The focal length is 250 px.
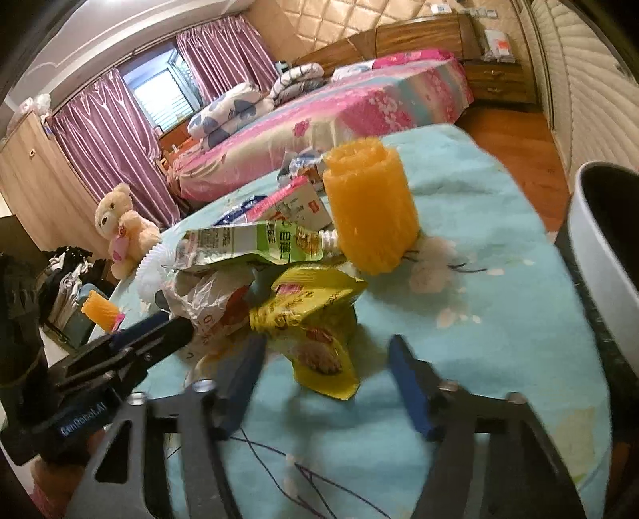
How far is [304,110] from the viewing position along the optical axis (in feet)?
2.18

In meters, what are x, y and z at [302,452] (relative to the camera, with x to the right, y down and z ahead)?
(-0.011, 0.087, 0.097)

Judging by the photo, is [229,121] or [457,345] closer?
[457,345]

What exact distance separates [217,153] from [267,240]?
121.6 centimetres

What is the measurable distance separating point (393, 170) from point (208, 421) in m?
0.14

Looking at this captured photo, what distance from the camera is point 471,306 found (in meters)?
0.11

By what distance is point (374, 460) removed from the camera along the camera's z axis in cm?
8.4

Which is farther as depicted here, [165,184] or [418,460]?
[165,184]

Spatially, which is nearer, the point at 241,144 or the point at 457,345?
the point at 457,345

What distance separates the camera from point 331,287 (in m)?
0.12

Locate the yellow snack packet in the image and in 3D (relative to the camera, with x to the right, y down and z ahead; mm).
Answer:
(315, 331), at (-4, 24, 103)

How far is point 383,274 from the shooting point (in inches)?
5.89

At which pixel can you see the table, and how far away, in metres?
[479,319], 0.104 metres

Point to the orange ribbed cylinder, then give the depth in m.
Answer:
[371,211], 0.131 m

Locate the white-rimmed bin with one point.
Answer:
(598, 272)

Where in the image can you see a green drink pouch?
(247, 244)

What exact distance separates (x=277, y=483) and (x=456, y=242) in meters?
0.17

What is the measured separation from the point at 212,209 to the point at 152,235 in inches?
6.69

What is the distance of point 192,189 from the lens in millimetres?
1334

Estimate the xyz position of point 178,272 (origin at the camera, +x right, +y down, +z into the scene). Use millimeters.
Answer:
(-99, -1, 147)

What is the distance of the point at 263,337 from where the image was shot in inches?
4.39

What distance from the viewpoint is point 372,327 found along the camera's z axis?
0.425 ft
